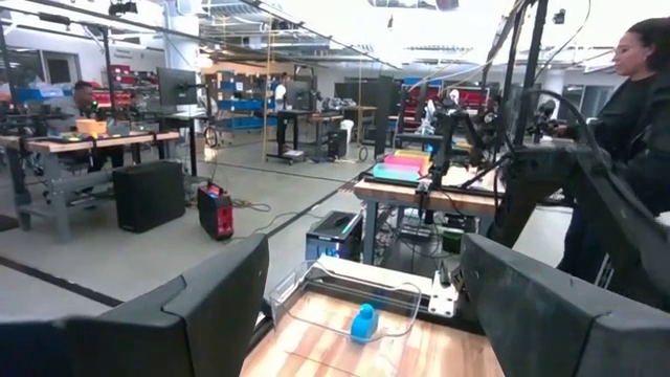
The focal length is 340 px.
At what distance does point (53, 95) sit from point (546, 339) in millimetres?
4749

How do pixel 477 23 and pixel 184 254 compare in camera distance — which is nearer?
pixel 184 254

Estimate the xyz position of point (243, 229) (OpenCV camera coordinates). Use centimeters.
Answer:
(-94.3, 38.6, 341.1)

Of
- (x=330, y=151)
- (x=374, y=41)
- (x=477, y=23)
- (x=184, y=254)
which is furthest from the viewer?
(x=330, y=151)

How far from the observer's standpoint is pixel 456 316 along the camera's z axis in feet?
2.297

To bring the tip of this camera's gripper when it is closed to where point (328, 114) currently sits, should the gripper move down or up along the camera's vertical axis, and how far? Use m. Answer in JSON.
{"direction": "up", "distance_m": 1.332}

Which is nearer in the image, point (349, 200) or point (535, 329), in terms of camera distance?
point (535, 329)

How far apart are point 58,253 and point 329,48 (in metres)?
4.722

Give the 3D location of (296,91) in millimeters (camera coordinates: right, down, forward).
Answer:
(-692, -1709, 5807)

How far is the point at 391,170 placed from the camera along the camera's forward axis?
212.7 centimetres

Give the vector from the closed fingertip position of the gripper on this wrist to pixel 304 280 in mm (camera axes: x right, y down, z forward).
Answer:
(-90, 195, 711)

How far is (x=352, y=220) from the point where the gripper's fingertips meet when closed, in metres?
2.127

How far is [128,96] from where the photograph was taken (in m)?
4.102

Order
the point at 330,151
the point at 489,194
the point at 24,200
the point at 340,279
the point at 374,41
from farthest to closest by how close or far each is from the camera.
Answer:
the point at 330,151
the point at 374,41
the point at 24,200
the point at 489,194
the point at 340,279

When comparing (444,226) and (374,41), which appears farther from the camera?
(374,41)

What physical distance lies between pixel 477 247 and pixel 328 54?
20.311 feet

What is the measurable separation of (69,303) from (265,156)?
432.0 cm

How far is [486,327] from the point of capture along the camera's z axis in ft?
0.302

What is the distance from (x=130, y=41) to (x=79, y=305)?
4.574m

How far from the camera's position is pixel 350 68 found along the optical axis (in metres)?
5.818

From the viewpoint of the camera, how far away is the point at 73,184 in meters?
3.006

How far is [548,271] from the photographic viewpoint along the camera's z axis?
7.8 cm

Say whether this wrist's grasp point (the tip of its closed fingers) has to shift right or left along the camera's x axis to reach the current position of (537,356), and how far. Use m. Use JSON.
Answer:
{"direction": "right", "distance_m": 0.033}

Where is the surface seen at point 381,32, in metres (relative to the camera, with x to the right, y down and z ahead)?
(0.716, -2.557, 5.453)

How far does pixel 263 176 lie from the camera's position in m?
5.367

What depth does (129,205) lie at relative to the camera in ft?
10.407

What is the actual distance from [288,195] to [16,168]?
8.929 ft
